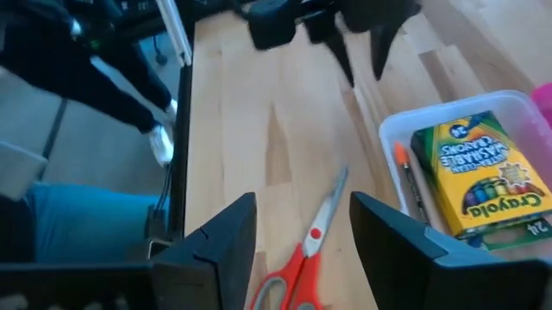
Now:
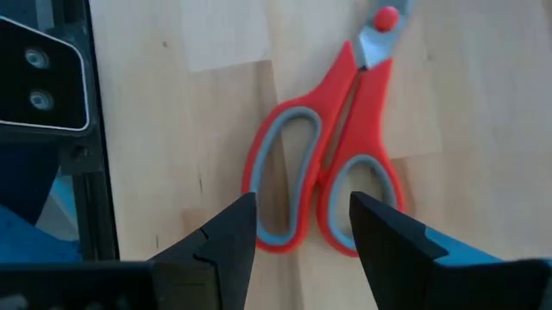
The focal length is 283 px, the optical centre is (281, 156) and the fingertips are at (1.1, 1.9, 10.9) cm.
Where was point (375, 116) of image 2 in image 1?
[312, 281]
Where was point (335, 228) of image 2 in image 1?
out of view
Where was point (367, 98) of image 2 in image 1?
[308, 272]
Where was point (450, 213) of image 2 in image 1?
out of view
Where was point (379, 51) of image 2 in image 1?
[314, 248]
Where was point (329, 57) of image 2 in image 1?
[291, 251]
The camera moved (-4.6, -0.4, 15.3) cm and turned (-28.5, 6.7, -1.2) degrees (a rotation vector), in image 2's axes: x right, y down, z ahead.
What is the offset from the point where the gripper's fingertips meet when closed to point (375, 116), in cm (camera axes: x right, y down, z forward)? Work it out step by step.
Same point in image 1: (312, 281)
Lens distortion: small
Without the rotation = (312, 281) rotated by (28.5, -6.7, 1.2) degrees = (276, 133)
Shift in x = 276 - 375 = -99 px
Pixels from centre = 276 - 281 = -5 px
Depth = (focal length * move right - pixels from centre * move ahead) / shift = (283 * (-4.6) - (-5) * 15.3) / (-99) = (-1301.8 - (-76.5)) / (-99) = -1225.3 / (-99) = 12.4 cm
Right of the camera = (x - centre x) * depth / focal length = (375 - 281) * 12.4 / 283 = 4.1 cm
Down from the camera = (y - centre y) * depth / focal length = (116 - 156) * 12.4 / 283 = -1.8 cm
From the fingertips = (right, down, depth) - fingertips = (4.1, -1.8, 12.4) - (1.1, 1.9, 10.9) = (3.0, -3.7, 1.5) cm
Between the fingers? no
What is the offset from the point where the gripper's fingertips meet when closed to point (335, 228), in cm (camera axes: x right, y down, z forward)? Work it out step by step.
Same point in image 1: out of view, so can't triangulate
Depth by eye ~ 12.8 cm
Right of the camera = (x - centre x) * depth / focal length = (335 - 281) * 12.8 / 283 = 2.4 cm
Down from the camera = (y - centre y) * depth / focal length = (228 - 156) * 12.8 / 283 = 3.3 cm
From the fingertips = (right, down, depth) - fingertips = (2.4, 3.3, 12.8) - (1.1, 1.9, 10.9) = (1.3, 1.4, 1.9) cm
Between the fingers? no
